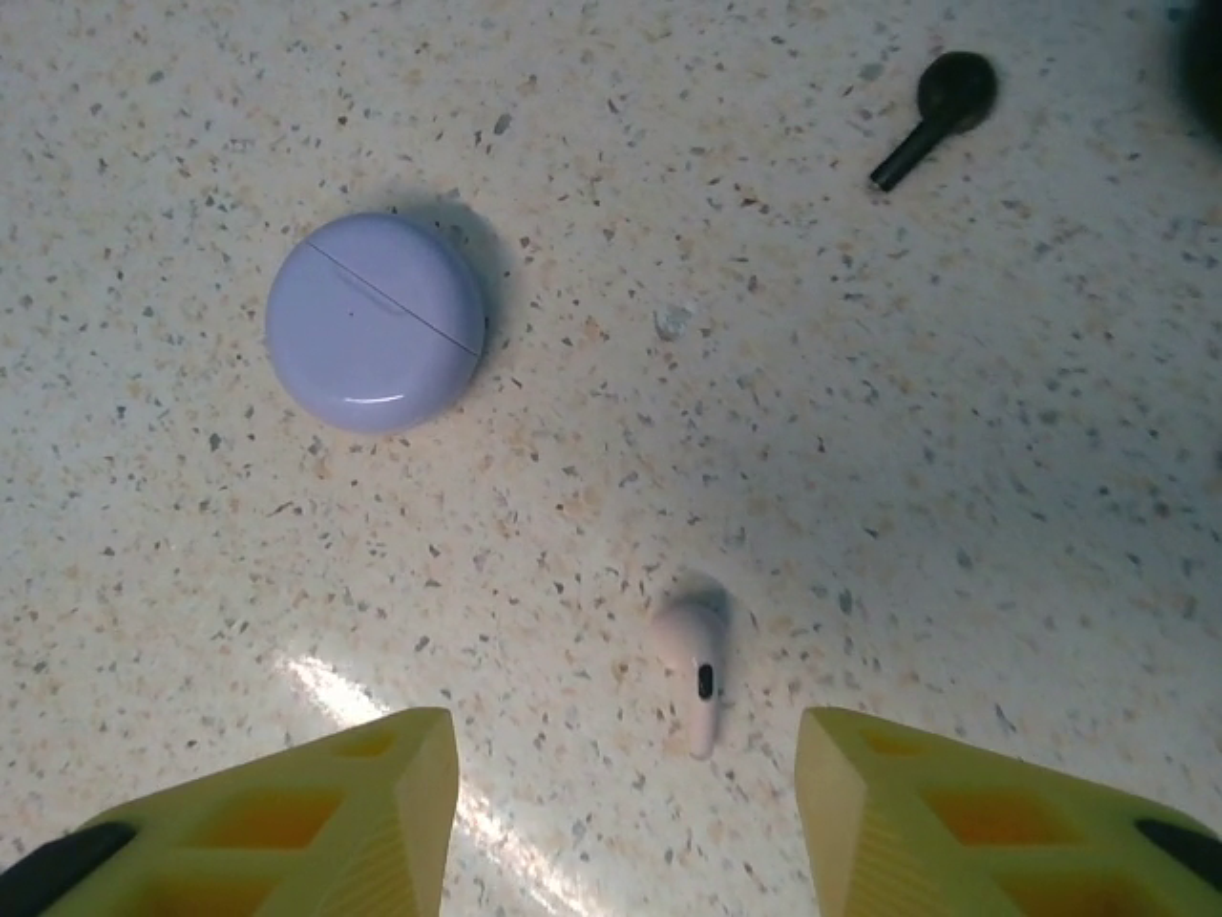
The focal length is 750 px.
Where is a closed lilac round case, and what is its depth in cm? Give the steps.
Position in the image: (377, 318)
Endpoints: (276, 372), (474, 273)
Size in pixels = √((474 - 276)² + (372 - 273)²) = 221 px
Actual size ≈ 4.9 cm
Distance = focal length × actual size / size in pixels = 750 × 4.9 / 221 = 16.6 cm
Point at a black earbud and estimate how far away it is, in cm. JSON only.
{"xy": [936, 106], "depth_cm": 15.6}
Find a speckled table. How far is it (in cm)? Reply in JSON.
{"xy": [917, 440], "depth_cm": 16.1}
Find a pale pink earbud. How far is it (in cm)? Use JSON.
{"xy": [692, 669], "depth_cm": 15.9}
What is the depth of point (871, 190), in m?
0.165
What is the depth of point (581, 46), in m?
0.176
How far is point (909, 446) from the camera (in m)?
0.162
